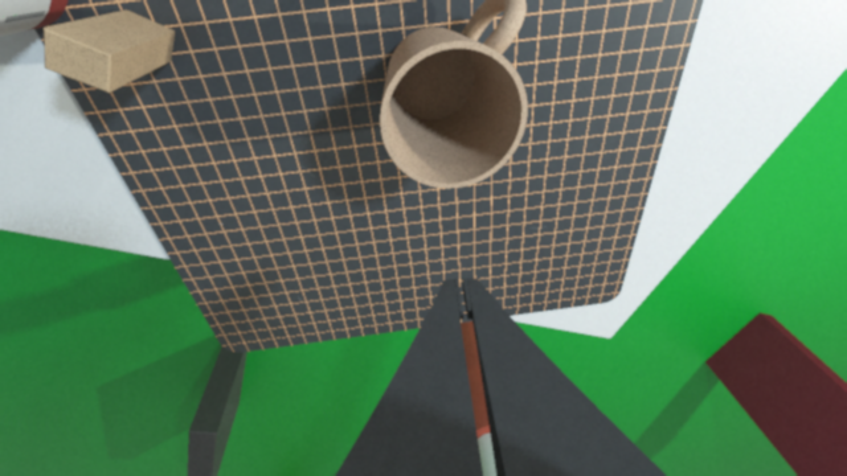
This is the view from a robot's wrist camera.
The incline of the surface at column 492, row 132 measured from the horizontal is 86°.
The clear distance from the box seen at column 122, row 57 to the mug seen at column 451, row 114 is 12.1 centimeters.
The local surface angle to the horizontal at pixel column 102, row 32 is 90°.
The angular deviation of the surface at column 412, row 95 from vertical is 90°.
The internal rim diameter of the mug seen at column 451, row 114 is 6.6 centimeters.
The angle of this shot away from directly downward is 36°.
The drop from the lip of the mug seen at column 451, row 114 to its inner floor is 8.5 centimeters.
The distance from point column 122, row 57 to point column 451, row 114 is 18.3 centimeters.
